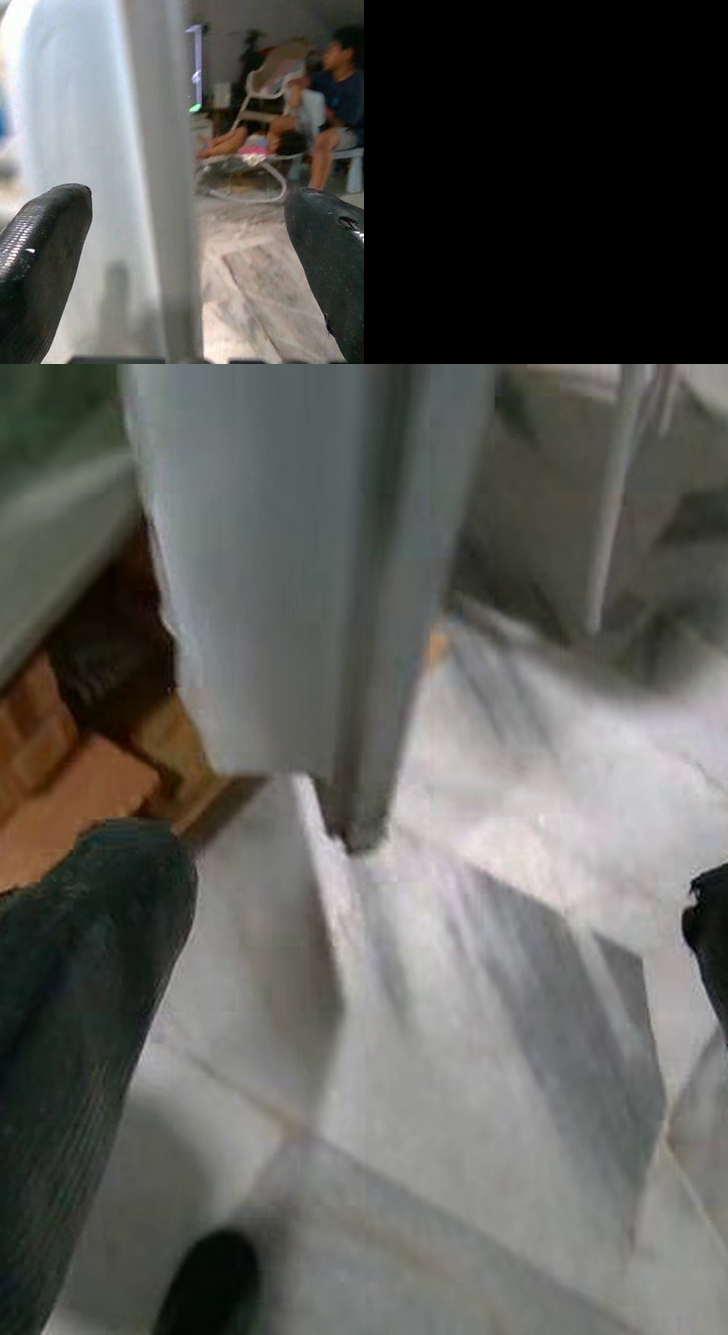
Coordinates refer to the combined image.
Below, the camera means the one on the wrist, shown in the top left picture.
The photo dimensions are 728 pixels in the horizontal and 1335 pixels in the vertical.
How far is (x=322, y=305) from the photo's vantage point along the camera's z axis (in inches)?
3.25

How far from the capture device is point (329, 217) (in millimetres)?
79

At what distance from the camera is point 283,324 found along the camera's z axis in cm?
102.6

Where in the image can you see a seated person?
(337, 106)

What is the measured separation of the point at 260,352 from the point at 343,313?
1020 millimetres

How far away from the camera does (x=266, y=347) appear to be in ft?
3.145

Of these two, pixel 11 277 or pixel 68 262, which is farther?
pixel 68 262

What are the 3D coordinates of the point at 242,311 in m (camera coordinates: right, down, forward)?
(0.207, 0.446, 1.071)

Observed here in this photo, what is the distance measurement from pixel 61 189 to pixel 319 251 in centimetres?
7.6

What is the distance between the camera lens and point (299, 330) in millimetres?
1006

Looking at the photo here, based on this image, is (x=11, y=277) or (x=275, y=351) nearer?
(x=11, y=277)

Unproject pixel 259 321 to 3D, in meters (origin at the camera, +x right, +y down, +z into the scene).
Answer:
(0.257, 0.465, 1.034)

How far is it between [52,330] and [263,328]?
108.3 centimetres

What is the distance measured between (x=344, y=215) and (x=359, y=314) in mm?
22

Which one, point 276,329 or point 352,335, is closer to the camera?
point 352,335

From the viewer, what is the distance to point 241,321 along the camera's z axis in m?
1.032

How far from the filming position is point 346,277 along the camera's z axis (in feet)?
0.235

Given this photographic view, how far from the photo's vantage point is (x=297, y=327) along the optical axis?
1.019 m
